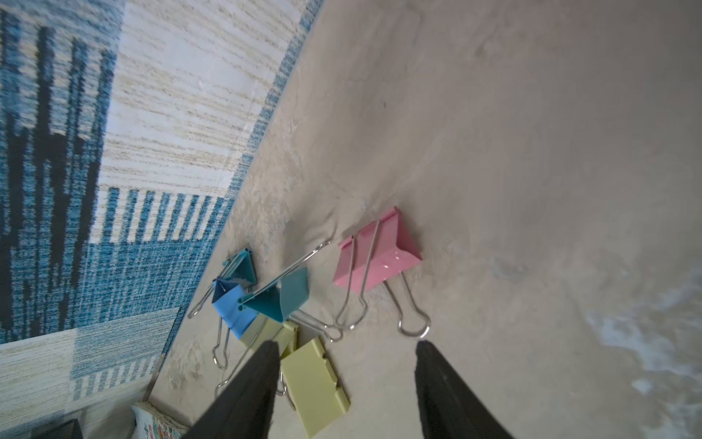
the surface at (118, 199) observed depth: 9.3 inches.
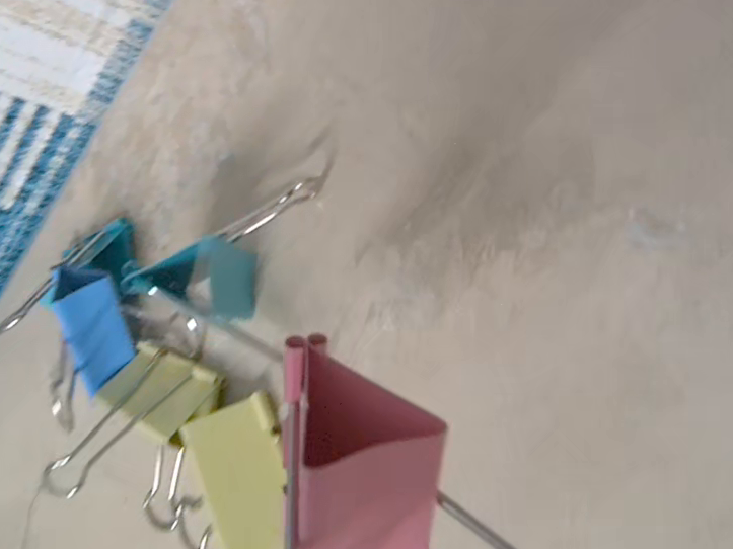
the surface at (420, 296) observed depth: 8.9 inches.
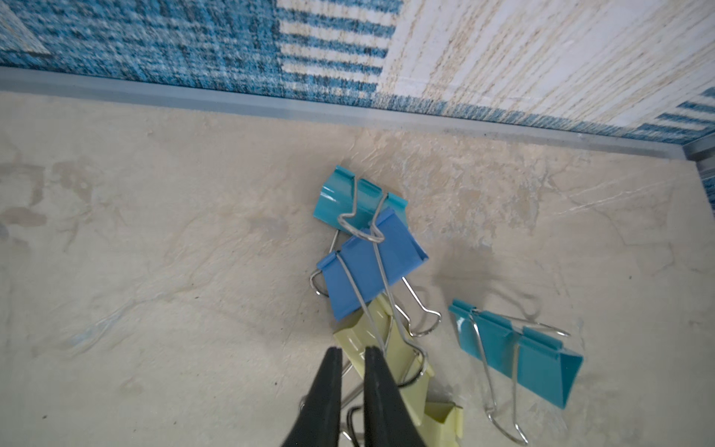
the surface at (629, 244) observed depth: 7.8 inches.
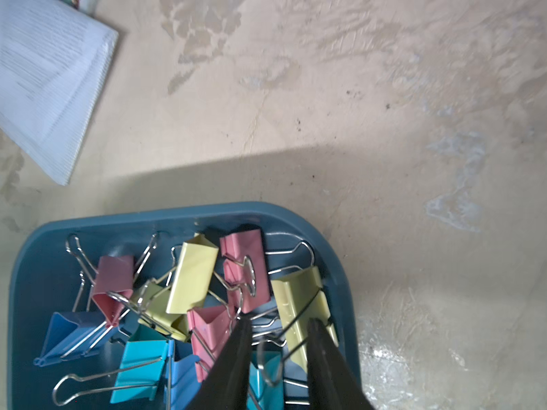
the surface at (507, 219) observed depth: 5.3 inches.
